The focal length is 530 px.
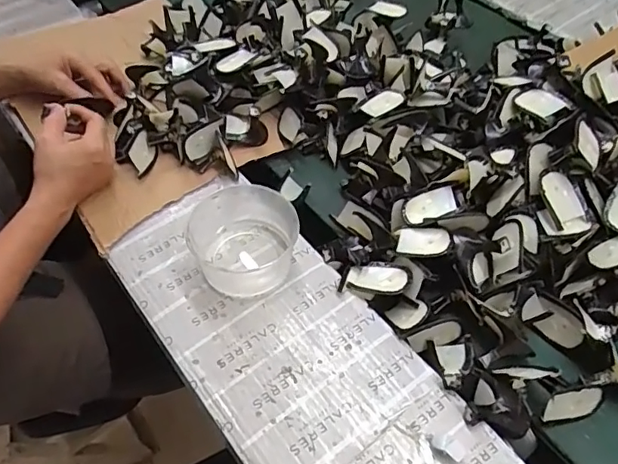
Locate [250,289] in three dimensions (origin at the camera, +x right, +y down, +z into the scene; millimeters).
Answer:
(-62, 62, 562)

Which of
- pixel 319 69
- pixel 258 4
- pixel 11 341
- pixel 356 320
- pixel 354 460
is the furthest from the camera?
pixel 258 4

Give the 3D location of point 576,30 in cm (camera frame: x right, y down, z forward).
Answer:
(46.6, -35.0, 91.6)

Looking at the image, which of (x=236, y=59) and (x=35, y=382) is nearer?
(x=35, y=382)

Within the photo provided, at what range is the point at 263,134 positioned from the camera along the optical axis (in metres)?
0.734

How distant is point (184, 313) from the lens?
566 millimetres

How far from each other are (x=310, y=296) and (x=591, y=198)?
33.7cm

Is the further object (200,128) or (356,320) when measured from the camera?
(200,128)

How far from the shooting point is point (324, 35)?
78.8 centimetres

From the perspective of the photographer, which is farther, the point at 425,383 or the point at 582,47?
the point at 582,47

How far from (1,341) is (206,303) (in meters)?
0.298

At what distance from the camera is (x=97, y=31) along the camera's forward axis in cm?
95.3

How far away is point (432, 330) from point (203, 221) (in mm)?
277

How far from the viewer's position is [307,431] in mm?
488

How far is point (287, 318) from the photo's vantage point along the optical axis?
22.06 inches

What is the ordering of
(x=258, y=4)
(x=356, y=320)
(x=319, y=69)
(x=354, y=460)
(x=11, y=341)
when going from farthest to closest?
(x=258, y=4) → (x=319, y=69) → (x=11, y=341) → (x=356, y=320) → (x=354, y=460)

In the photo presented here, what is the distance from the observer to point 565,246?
56.5 centimetres

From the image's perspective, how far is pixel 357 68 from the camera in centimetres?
75.2

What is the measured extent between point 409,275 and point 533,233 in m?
0.145

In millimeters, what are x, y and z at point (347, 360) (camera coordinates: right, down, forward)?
(39, 130, 532)

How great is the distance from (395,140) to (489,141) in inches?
4.48

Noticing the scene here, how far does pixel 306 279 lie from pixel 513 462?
10.61 inches

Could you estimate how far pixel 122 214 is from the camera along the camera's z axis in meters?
0.639
